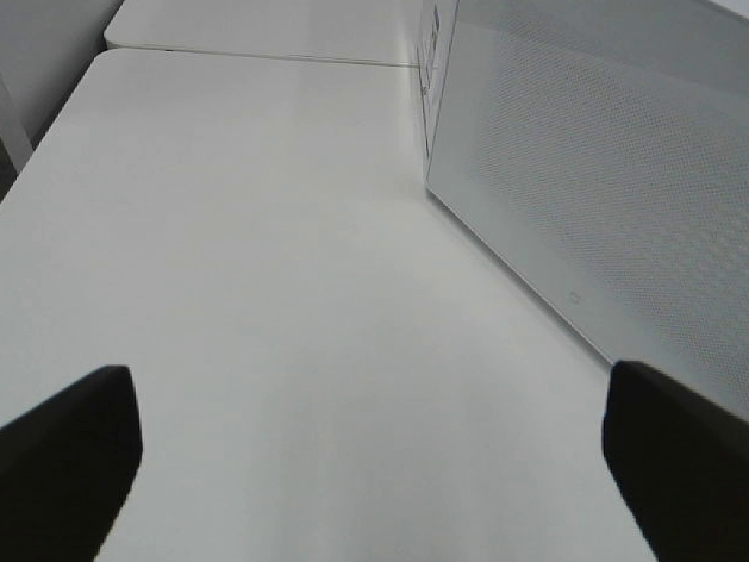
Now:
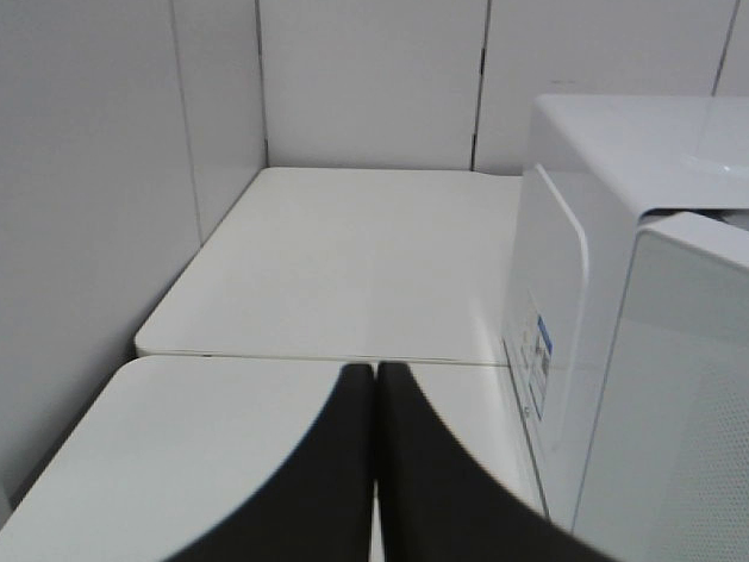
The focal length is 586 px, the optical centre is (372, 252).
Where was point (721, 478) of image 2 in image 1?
[508, 73]
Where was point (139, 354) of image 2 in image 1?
[110, 46]
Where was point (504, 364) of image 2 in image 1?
[415, 66]
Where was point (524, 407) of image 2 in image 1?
[423, 88]
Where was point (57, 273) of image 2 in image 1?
out of view
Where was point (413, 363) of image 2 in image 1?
[343, 62]
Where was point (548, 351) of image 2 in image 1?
[437, 29]
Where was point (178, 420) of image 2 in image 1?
[153, 93]
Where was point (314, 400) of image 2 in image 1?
[262, 84]
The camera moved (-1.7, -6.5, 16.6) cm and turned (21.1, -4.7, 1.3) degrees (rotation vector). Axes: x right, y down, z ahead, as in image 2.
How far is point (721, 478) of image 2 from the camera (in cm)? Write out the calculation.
Same point in image 1: (508, 73)
Lens distortion: small
With the camera's turn undone = (508, 73) rotated by (-21.1, 4.7, -1.3) degrees = (552, 289)
Disparity in y = 289 − 478 = -189 px
Pixels from centre = 289 − 252 = 37 px
Depth = (focal length × move down − pixels from centre × move ahead) ÷ disparity = (586 × (-6.5) − 37 × 16.6) ÷ (-189) = (-3809 − 614.2) ÷ (-189) = -4423.2 ÷ (-189) = 23.4 cm
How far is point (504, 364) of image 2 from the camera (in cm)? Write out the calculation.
Same point in image 1: (415, 66)
Lens distortion: small
With the camera's turn undone = (415, 66) rotated by (-21.1, 4.7, -1.3) degrees = (459, 286)
Disparity in y = 286 − 364 = -78 px
Pixels from centre = 286 − 252 = 34 px
Depth = (focal length × move down − pixels from centre × move ahead) ÷ disparity = (586 × (-6.5) − 34 × 16.6) ÷ (-78) = (-3809 − 564.4) ÷ (-78) = -4373.4 ÷ (-78) = 56.1 cm
